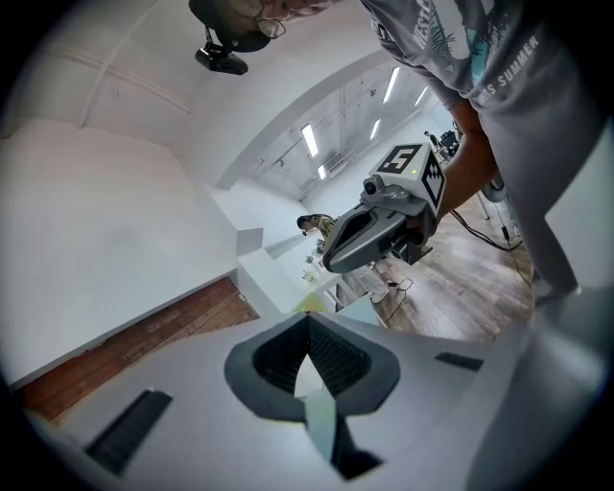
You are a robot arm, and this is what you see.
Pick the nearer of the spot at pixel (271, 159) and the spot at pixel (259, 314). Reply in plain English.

Of the two, the spot at pixel (271, 159) and the spot at pixel (259, 314), the one nearest the camera is the spot at pixel (259, 314).

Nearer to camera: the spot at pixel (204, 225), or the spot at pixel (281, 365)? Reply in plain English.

Between the spot at pixel (204, 225) and the spot at pixel (281, 365), the lens is nearest to the spot at pixel (281, 365).

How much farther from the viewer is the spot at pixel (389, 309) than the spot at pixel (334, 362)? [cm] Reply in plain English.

Seen from the camera, the spot at pixel (389, 309) lies further off than the spot at pixel (334, 362) by about 130.4 cm.

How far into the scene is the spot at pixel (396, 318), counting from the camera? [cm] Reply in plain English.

The spot at pixel (396, 318) is at a depth of 121.0 cm.

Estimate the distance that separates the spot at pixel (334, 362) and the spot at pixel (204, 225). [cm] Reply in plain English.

distance from the spot at pixel (334, 362) to the spot at pixel (204, 225) is roughly 125.7 cm

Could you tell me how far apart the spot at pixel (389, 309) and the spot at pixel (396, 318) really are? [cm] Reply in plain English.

Measured point to point, the spot at pixel (389, 309) and the spot at pixel (396, 318) are 17.3 cm apart.

